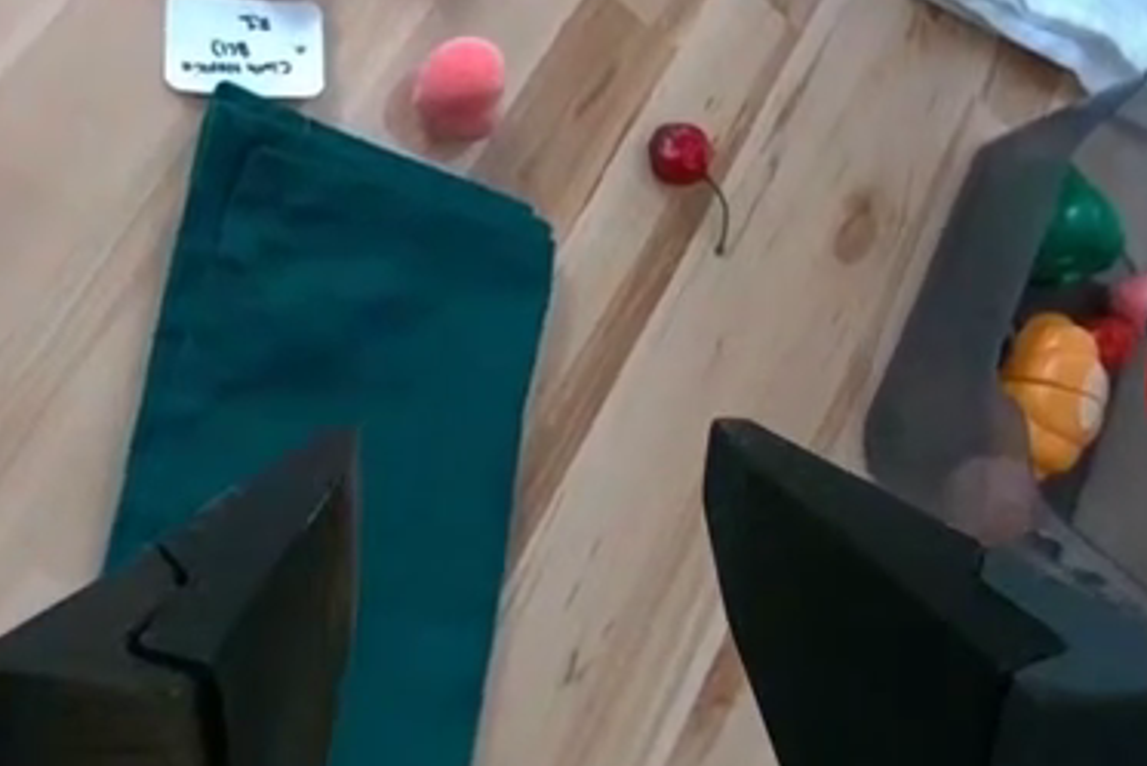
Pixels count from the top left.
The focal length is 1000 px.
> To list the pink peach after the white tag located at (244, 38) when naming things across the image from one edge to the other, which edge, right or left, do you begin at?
Left
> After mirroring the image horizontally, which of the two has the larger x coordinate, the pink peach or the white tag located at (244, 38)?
The white tag
